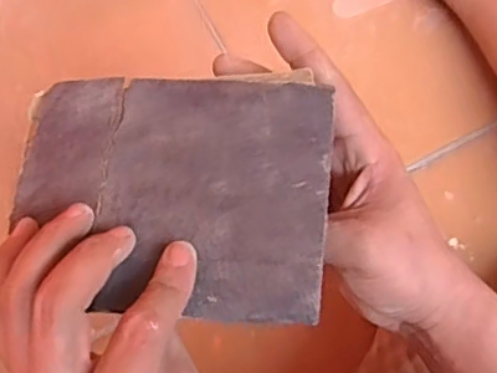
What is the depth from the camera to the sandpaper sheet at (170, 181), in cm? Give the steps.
Edges: (13, 197), (327, 197)
Actual size parallel to the image plane ≈ 13.8 cm
Size in the image = 327 − 13 = 314 px
Focal length ≈ 700 px
Depth = focal length × actual size / size in the image = 700 × 13.8 / 314 = 30.8 cm
